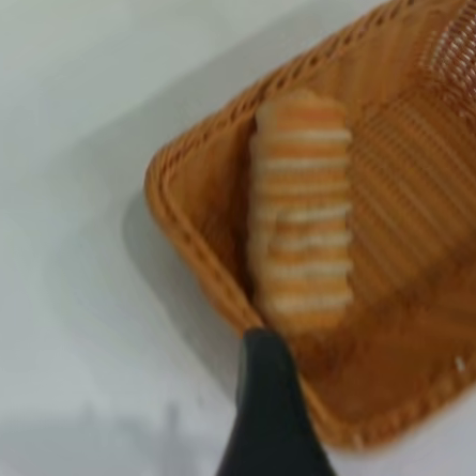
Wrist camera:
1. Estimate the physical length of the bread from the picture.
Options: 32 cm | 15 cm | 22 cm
15 cm
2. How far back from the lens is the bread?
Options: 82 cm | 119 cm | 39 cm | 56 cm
39 cm
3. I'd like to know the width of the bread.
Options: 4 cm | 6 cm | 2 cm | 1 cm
6 cm
